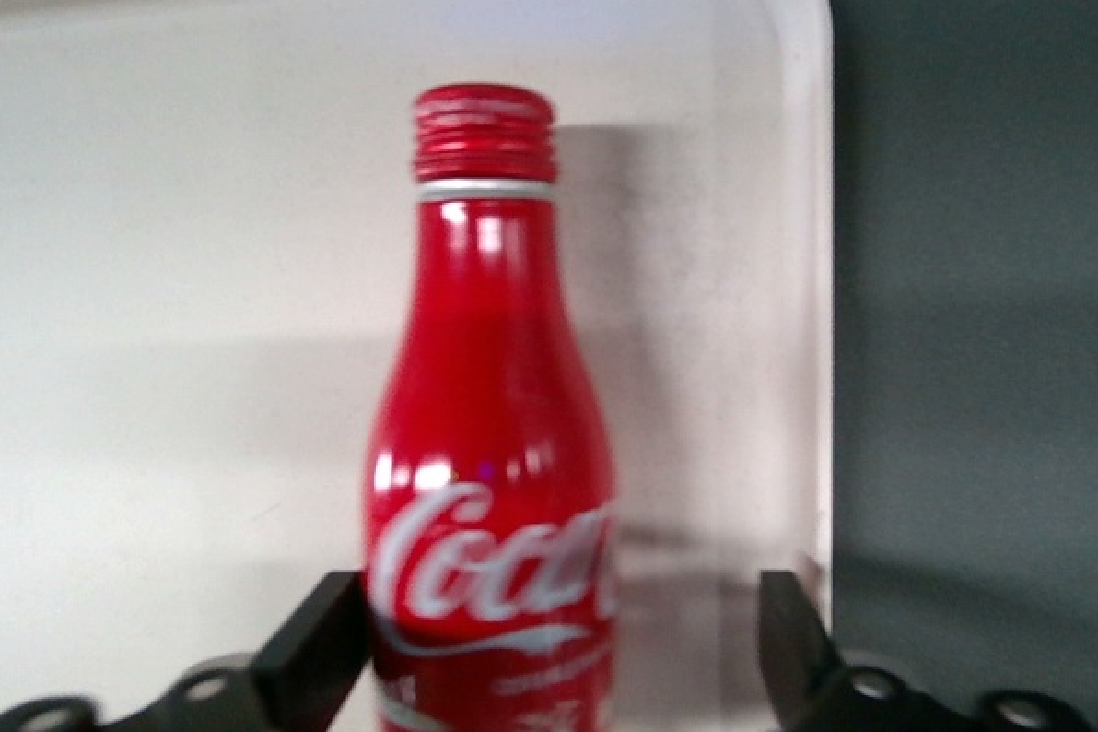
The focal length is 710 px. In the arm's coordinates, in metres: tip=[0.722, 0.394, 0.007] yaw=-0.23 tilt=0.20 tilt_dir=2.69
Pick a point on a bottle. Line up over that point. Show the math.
Bottle: pixel (487, 511)
Going straight down, the gripper lands at: (553, 588)
Gap right in the image ≈ -0.006 m
Gap up in the image ≈ 0.024 m
Image right, in the arm's axes = (cos(yaw), sin(yaw)) = (cos(-0.23), sin(-0.23)) = (0.974, -0.228)
Image up, in the arm's axes = (-sin(yaw), cos(yaw)) = (0.228, 0.974)
Move = gap right × image right + gap up × image up = -0.006 × (0.974, -0.228) + 0.024 × (0.228, 0.974) = (0.000, 0.025) m
New position = tip + move = (0.722, 0.394) + (0.000, 0.025) = (0.722, 0.419) m
Distance to move = √(0.000² + 0.025²) = 0.025 m
Lined up before the move (within 0.02 m)? 0.025 ≥ 0.02, so no
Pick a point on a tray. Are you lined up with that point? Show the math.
Tray: pixel (185, 177)
Going straight down, the gripper lands at: (553, 588)
Gap right in the image ≈ -0.117 m
Gap up in the image ≈ 0.099 m
Image right, in the arm's axes = (cos(yaw), sin(yaw)) = (cos(-0.23), sin(-0.23)) = (0.974, -0.228)
Image up, in the arm's axes = (-sin(yaw), cos(yaw)) = (0.228, 0.974)
Move = gap right × image right + gap up × image up = -0.117 × (0.974, -0.228) + 0.099 × (0.228, 0.974) = (-0.091, 0.123) m
New position = tip + move = (0.722, 0.394) + (-0.091, 0.123) = (0.631, 0.517) m
Distance to move = √((-0.091)² + 0.123²) = 0.153 m
Lined up (within 0.02 m)? 0.153 ≥ 0.02, so no
